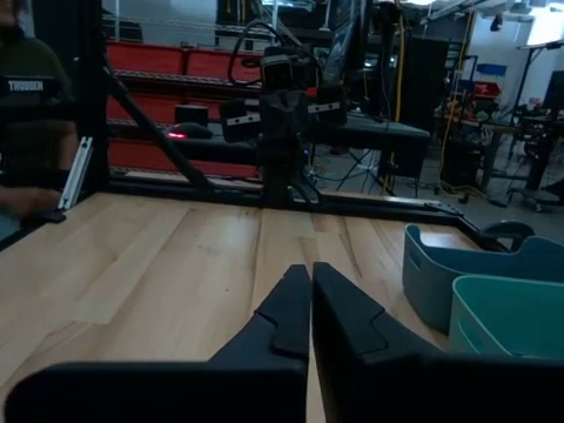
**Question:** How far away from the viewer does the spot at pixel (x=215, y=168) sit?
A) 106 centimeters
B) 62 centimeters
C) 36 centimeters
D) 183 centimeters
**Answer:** A

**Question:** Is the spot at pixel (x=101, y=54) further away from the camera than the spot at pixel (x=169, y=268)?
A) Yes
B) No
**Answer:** A

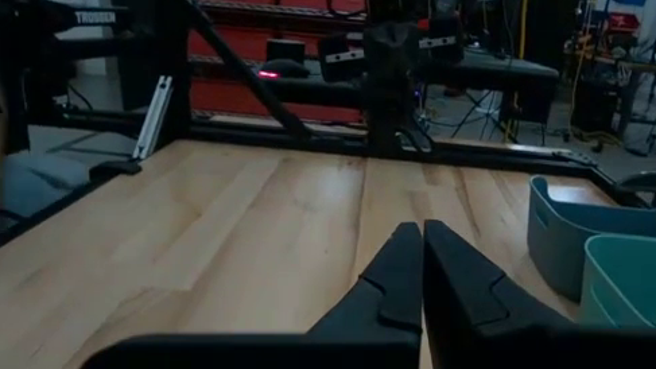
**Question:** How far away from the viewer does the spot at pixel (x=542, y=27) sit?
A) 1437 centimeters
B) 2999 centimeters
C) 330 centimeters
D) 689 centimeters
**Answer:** C

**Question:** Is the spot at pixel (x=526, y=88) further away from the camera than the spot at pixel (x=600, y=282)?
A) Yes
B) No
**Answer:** A

